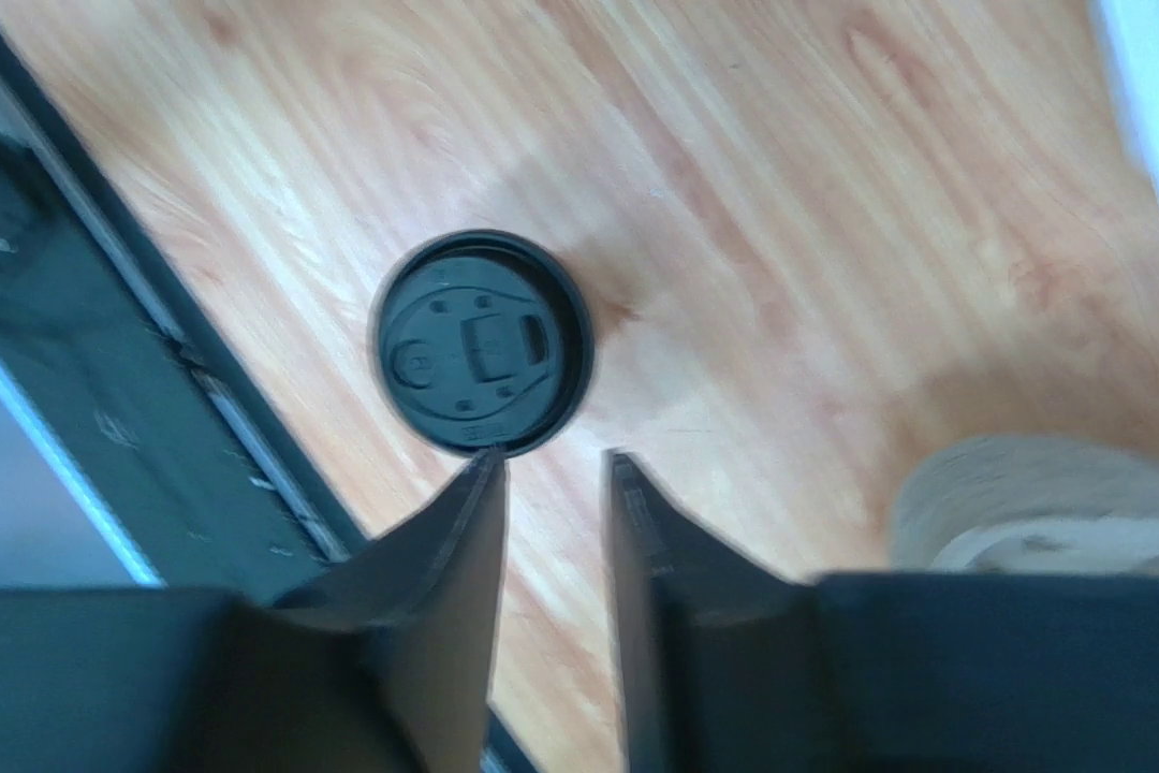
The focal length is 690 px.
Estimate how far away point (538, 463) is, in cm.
37.6
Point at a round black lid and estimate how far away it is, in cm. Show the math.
Location: (481, 325)
Edge pixels: (376, 343), (593, 343)
Apparent size = 593 - 376 = 217 px
Real size ≈ 8.2 cm
Depth = focal length × real size / apparent size = 690 × 8.2 / 217 = 26.1 cm
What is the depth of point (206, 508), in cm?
43.4
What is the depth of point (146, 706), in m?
0.031
